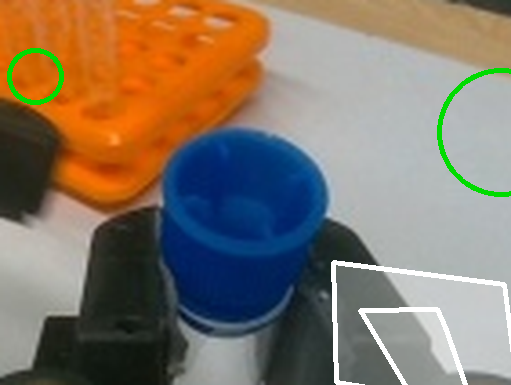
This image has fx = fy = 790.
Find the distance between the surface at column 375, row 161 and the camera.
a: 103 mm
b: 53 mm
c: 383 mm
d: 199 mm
c
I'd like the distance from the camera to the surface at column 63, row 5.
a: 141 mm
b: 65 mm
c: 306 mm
c
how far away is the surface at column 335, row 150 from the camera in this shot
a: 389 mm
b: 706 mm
a
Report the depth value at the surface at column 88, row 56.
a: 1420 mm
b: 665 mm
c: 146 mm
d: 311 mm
d
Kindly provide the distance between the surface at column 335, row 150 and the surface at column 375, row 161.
20 mm
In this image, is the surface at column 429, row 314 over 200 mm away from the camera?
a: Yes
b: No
a
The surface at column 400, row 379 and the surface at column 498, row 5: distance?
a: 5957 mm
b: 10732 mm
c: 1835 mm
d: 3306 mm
c
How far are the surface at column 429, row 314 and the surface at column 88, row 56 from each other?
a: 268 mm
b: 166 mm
b
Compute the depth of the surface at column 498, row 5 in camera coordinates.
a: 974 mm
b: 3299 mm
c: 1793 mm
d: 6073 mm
c
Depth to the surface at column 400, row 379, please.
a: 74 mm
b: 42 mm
a
